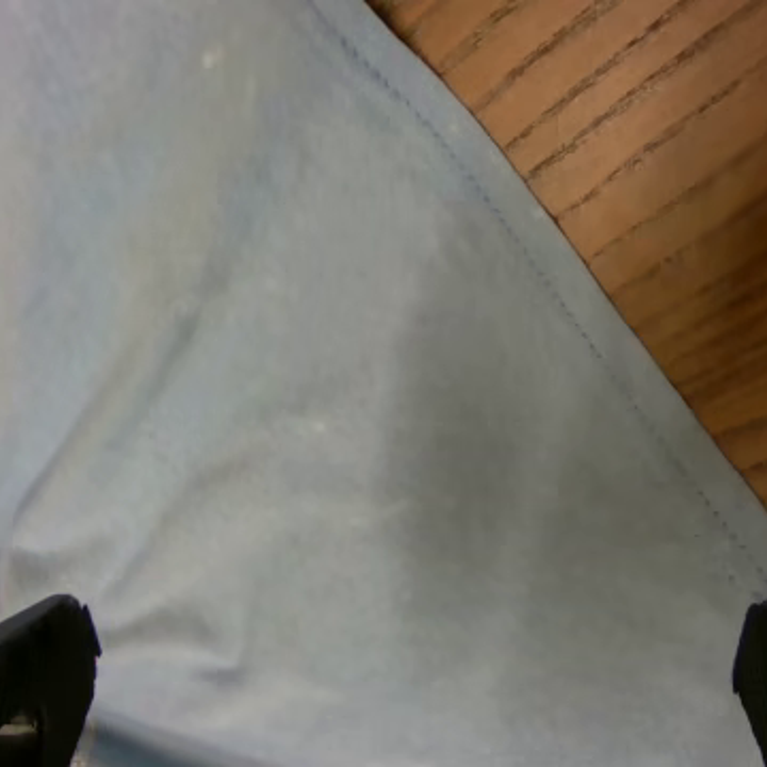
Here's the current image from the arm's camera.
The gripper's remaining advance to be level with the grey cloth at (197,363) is four inches.
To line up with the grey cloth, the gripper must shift left.
